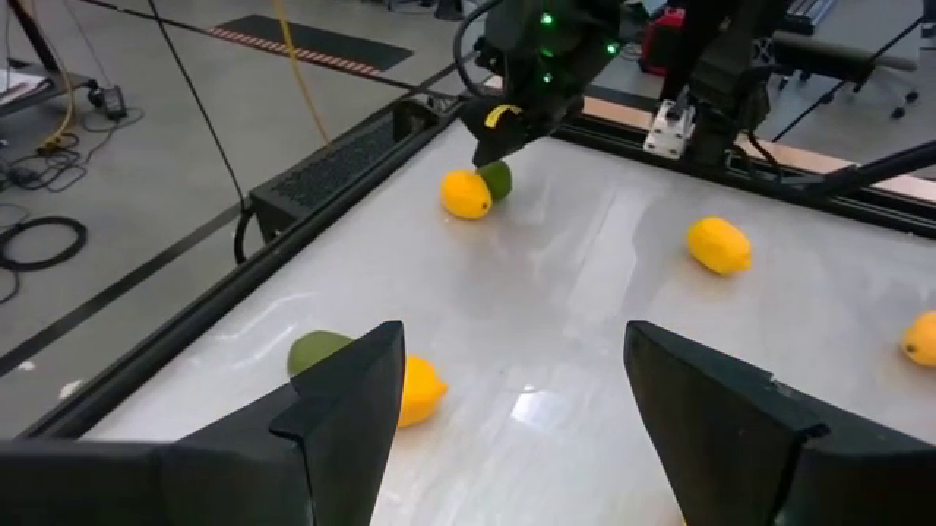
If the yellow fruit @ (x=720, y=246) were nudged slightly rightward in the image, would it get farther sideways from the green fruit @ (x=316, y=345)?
yes

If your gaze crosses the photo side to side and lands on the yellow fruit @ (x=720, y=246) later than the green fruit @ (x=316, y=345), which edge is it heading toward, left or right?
right

